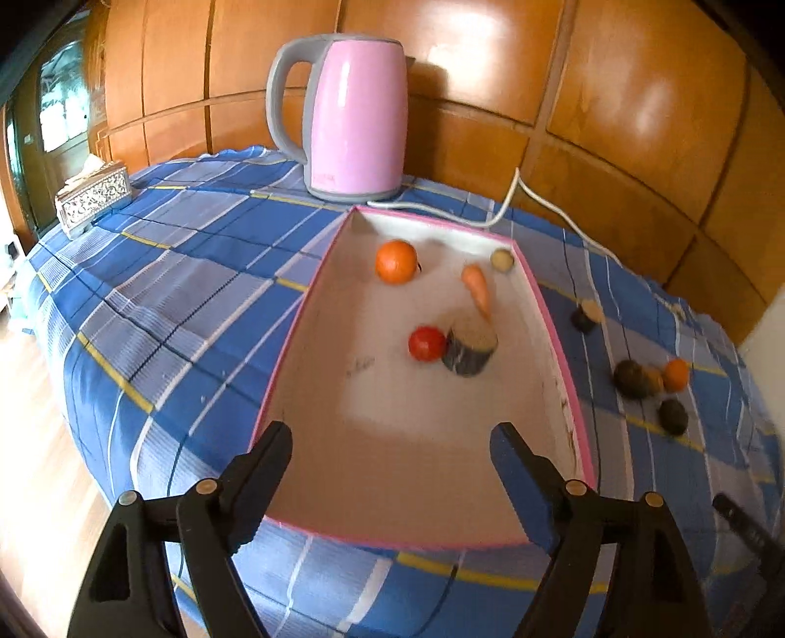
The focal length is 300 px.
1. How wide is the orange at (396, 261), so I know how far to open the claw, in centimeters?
roughly 3.6 cm
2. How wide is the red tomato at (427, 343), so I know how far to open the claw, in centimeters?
roughly 2.5 cm
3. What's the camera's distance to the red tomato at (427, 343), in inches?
The red tomato at (427, 343) sits about 7.6 in away.
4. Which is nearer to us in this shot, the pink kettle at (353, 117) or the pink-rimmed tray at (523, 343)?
That's the pink-rimmed tray.
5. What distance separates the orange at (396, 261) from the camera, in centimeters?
About 23.6 cm from the camera.
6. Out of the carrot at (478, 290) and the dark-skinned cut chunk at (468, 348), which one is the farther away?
Looks like the carrot.
